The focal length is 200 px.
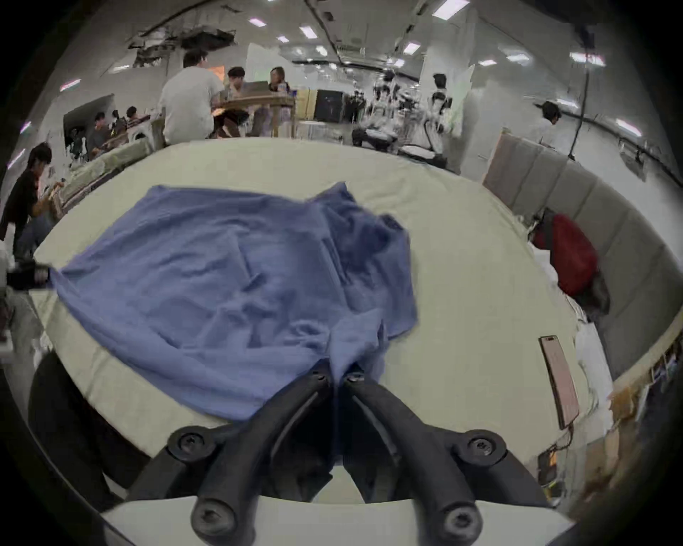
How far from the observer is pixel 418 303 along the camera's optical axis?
0.238 metres

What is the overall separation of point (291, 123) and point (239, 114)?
0.836m

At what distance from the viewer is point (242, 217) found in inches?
11.29

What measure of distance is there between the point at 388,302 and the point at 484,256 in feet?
0.905

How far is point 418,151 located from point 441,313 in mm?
2845

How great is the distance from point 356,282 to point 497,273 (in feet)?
0.957

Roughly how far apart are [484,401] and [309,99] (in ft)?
25.985

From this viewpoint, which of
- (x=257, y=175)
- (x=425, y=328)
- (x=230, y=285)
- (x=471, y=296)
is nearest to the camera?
(x=230, y=285)

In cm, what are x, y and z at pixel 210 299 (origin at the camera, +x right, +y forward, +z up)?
(-13.3, 17.7, -2.6)

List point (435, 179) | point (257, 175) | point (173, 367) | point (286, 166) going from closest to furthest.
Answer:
1. point (173, 367)
2. point (257, 175)
3. point (286, 166)
4. point (435, 179)

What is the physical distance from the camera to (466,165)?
7.513ft

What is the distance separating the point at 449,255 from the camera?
0.323 meters

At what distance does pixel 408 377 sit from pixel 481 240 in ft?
1.256

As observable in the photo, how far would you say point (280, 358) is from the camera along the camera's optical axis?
0.148 metres

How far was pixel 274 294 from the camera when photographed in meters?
0.190

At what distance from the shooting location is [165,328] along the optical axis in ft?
0.473

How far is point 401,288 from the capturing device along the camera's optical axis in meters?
0.231

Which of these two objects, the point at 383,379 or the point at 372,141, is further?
the point at 372,141

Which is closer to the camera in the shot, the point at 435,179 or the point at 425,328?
the point at 425,328

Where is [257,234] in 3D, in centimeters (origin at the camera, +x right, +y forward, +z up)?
(-12.1, 27.0, 5.5)

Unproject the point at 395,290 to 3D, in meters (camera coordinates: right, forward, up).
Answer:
(0.063, 0.230, -0.020)

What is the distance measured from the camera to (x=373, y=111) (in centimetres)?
271.9

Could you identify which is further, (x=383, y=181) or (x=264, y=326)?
(x=383, y=181)
